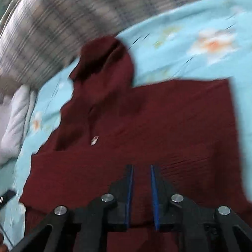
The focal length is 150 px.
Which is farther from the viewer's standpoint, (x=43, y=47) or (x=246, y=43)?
(x=43, y=47)

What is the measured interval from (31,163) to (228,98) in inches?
18.26

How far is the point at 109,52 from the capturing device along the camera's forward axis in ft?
1.137

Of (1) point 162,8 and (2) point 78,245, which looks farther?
(1) point 162,8

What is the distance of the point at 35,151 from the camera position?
0.411m

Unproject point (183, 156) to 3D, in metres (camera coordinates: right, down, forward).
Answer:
(0.058, 0.031, 0.145)

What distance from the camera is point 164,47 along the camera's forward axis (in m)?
0.290

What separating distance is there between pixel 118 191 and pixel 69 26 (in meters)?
0.480

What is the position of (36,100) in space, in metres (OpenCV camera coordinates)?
(-0.405, -0.115, 0.596)

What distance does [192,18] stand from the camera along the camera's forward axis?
0.269m

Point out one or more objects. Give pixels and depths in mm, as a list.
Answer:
- sweater [155,124]: 207 mm

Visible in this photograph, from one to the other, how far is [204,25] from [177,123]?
0.246m

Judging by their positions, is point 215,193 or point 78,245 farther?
point 215,193

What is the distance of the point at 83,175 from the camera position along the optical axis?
0.207 m

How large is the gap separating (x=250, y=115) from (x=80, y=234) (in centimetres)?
19.3

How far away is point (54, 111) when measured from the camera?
1.421ft

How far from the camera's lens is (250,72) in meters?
0.156

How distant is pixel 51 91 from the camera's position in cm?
51.4
